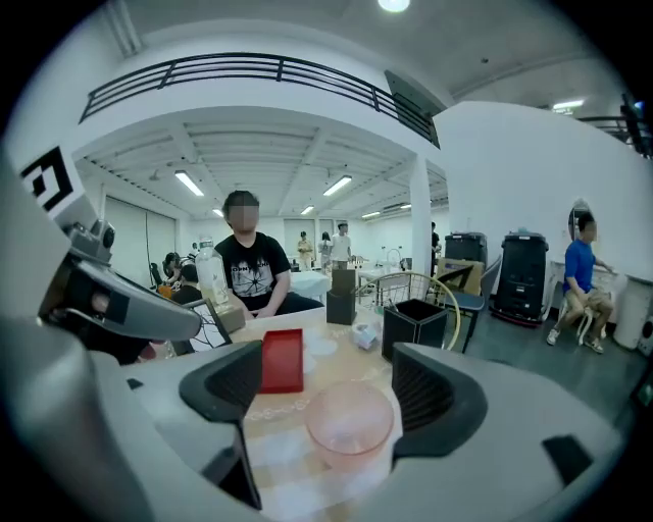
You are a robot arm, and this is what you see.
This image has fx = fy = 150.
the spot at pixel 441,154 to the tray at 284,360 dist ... 3.98 m
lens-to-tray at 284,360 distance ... 0.29 m
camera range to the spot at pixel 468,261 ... 1.48 m
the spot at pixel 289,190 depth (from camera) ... 3.44 m
